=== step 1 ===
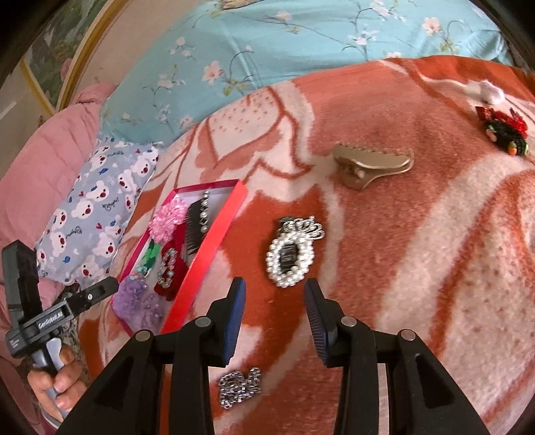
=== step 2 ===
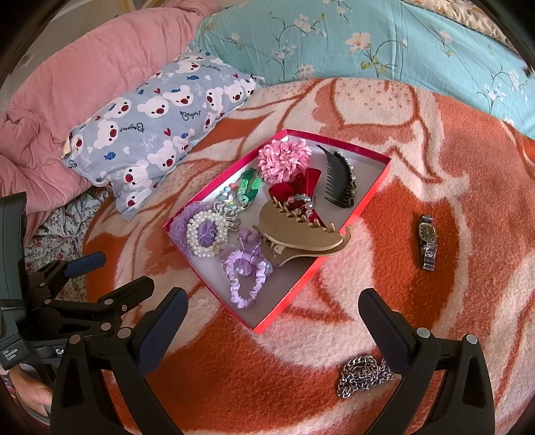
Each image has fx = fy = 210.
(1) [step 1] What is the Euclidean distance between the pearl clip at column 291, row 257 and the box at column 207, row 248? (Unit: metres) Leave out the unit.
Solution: 0.110
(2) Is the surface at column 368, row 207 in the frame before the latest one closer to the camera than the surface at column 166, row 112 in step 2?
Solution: yes
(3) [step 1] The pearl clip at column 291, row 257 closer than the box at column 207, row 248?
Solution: yes
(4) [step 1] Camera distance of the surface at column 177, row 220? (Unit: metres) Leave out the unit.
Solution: 0.329
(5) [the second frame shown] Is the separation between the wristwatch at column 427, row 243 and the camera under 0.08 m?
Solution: no
